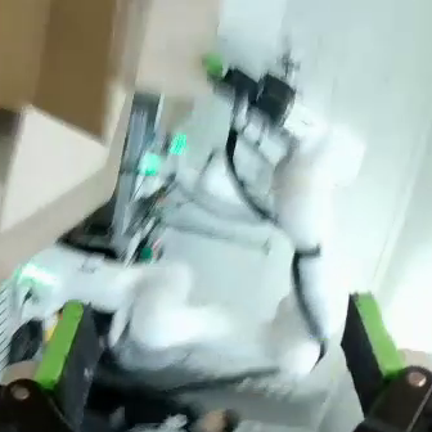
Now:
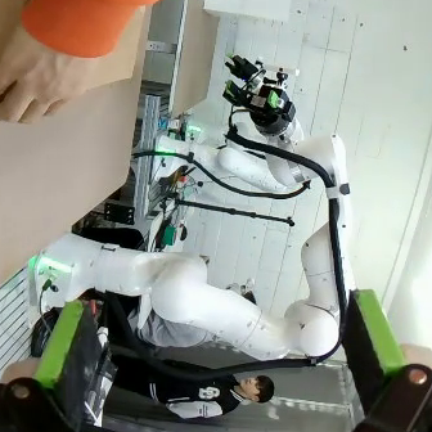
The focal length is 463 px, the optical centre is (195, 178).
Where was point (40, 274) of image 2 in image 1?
[22, 284]
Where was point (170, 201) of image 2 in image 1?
[148, 221]
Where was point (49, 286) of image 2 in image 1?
[30, 296]
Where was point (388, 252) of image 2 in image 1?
[362, 282]
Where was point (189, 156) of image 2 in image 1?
[171, 176]
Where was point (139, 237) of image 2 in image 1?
[115, 256]
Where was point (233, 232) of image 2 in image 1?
[208, 255]
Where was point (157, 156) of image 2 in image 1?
[139, 174]
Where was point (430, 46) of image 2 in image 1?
[412, 81]
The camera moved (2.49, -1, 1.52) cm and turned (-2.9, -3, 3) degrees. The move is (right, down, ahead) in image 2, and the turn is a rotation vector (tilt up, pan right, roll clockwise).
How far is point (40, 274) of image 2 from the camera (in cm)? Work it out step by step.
Same point in image 1: (22, 284)
Lens distortion: too large to triangulate
Depth by eye ≈ 103.2 cm
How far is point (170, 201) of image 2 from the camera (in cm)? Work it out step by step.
Same point in image 1: (148, 221)
Lens distortion: small
Without the rotation = (148, 221) rotated by (2.9, 3, -3) degrees = (174, 199)
Disparity in x = 174 − 170 = 4 px, too small to triangulate
Depth by eye ≈ 253.9 cm
